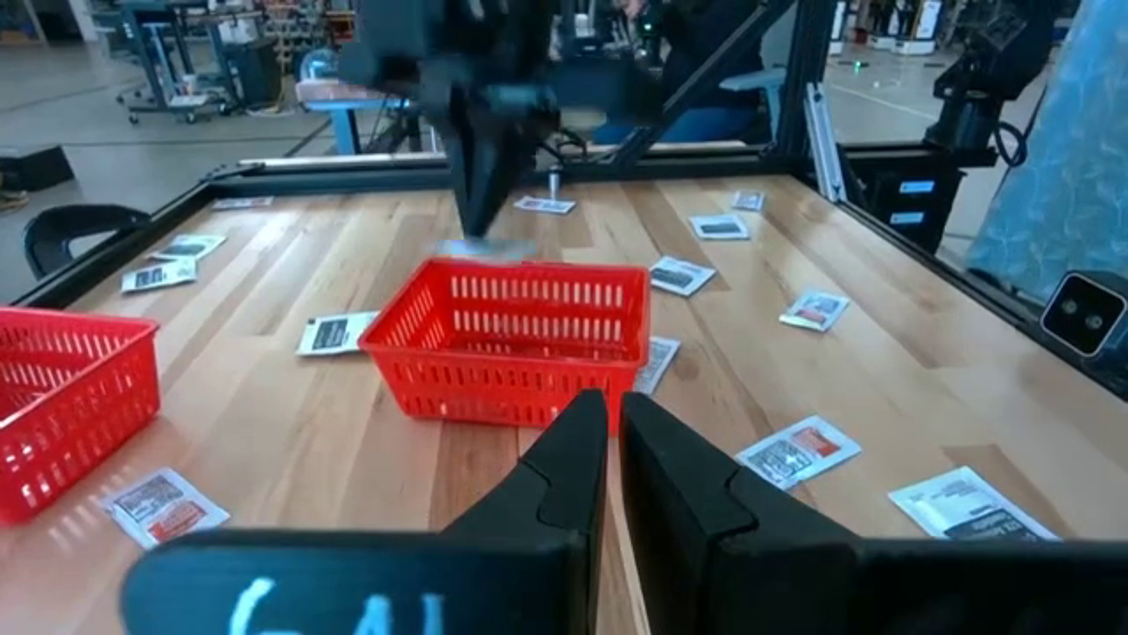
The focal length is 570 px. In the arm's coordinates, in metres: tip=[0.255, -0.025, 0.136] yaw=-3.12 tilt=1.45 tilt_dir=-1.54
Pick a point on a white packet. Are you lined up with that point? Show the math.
White packet: pixel (794, 455)
Going straight down, the gripper lands: below the image
Gap right in the image ≈ 0.107 m
Gap up in the image ≈ 0.154 m
Image right, in the arm's axes = (cos(yaw), sin(yaw)) = (cos(-3.12), sin(-3.12)) = (-1.000, -0.022)
Image up, in the arm's axes = (-sin(yaw), cos(yaw)) = (0.022, -1.000)
Move = gap right · image right + gap up · image up = 0.107 · (-1.000, -0.022) + 0.154 · (0.022, -1.000) = (-0.104, -0.156) m
Goal = tip + move = (0.255, -0.025) + (-0.104, -0.156) = (0.151, -0.181) m
Distance to move = √((-0.104)² + (-0.156)²) = 0.187 m
Lined up (within 0.02 m)? 0.187 ≥ 0.02, so no
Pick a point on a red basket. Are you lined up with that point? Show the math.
Red basket: pixel (499, 336)
Going straight down, the gripper lands: below the image
Gap right in the image ≈ -0.065 m
Gap up in the image ≈ 0.274 m
Image right, in the arm's axes = (cos(yaw), sin(yaw)) = (cos(-3.12), sin(-3.12)) = (-1.000, -0.022)
Image up, in the arm's axes = (-sin(yaw), cos(yaw)) = (0.022, -1.000)
Move = gap right · image right + gap up · image up = -0.065 · (-1.000, -0.022) + 0.274 · (0.022, -1.000) = (0.071, -0.273) m
Goal = tip + move = (0.255, -0.025) + (0.071, -0.273) = (0.326, -0.298) m
Distance to move = √(0.071² + (-0.273)²) = 0.282 m
Lined up (within 0.02 m)? 0.282 ≥ 0.02, so no
